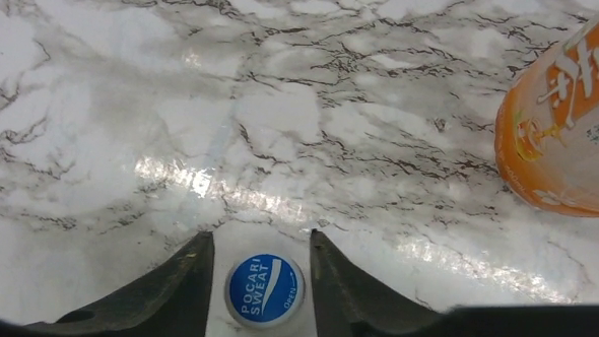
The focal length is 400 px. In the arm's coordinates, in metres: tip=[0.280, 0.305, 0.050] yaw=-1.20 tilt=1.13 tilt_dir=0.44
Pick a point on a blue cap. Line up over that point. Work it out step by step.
Blue cap: pixel (264, 292)
Where the gripper would land: (274, 252)
Offset right in the image: about 0.002 m
Offset up in the image: about -0.017 m
Image right, in the arm's axes = (cos(yaw), sin(yaw)) = (cos(-1.20), sin(-1.20)) = (0.362, -0.932)
Image up, in the arm's axes = (-sin(yaw), cos(yaw)) = (0.932, 0.362)
Move = offset right * image right + offset up * image up = 0.002 * (0.362, -0.932) + (-0.017) * (0.932, 0.362) = (-0.015, -0.008) m
New position = tip + move = (0.280, 0.305) + (-0.015, -0.008) = (0.265, 0.297) m
Length of the move = sqrt((-0.015)^2 + (-0.008)^2) = 0.017 m
Lined up to begin with (within 0.02 m)? 0.017 < 0.02, so yes
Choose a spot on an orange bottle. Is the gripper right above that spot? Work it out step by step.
Orange bottle: pixel (548, 117)
Where the gripper would land: (274, 252)
Offset right in the image: about 0.097 m
Offset up in the image: about 0.036 m
Image right, in the arm's axes = (cos(yaw), sin(yaw)) = (cos(-1.20), sin(-1.20)) = (0.362, -0.932)
Image up, in the arm's axes = (-sin(yaw), cos(yaw)) = (0.932, 0.362)
Move = offset right * image right + offset up * image up = 0.097 * (0.362, -0.932) + 0.036 * (0.932, 0.362) = (0.069, -0.077) m
New position = tip + move = (0.280, 0.305) + (0.069, -0.077) = (0.349, 0.228) m
Length of the move = sqrt(0.069^2 + (-0.077)^2) = 0.103 m
Lined up (within 0.02 m)? 0.103 >= 0.02, so no
